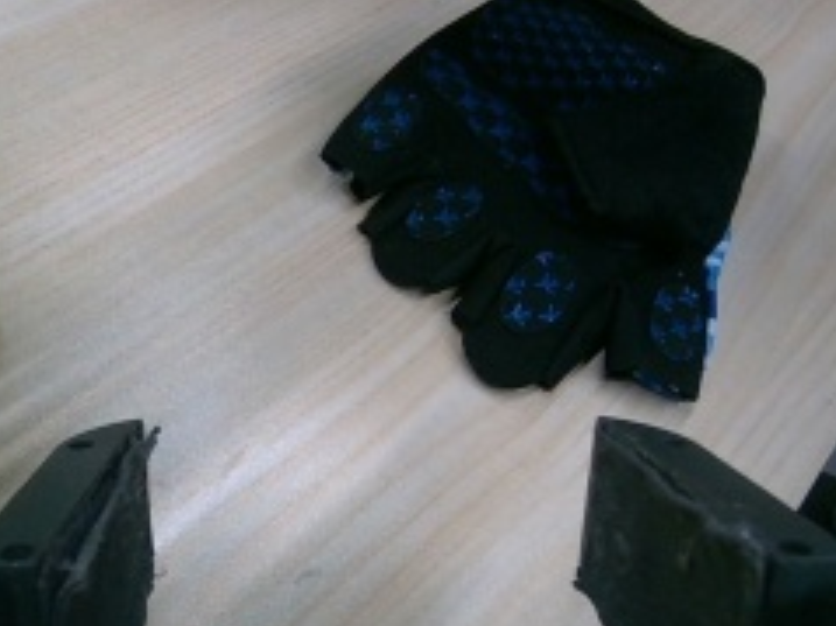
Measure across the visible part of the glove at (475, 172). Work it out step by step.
Real size ~ 8.9 cm
Opposite edges: (329, 140), (725, 228)
Size in the image = sqrt((725 - 329)**2 + (228 - 140)**2) = 406 px
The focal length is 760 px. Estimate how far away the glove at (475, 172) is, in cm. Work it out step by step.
Distance from the camera = focal length * real size / size in the image = 760 * 8.9 / 406 = 16.7 cm
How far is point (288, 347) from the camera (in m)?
0.142
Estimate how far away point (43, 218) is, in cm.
14.5
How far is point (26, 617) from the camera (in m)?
0.063
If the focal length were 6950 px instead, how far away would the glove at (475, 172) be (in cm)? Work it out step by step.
Distance from the camera = focal length * real size / size in the image = 6950 * 8.9 / 406 = 152.4 cm
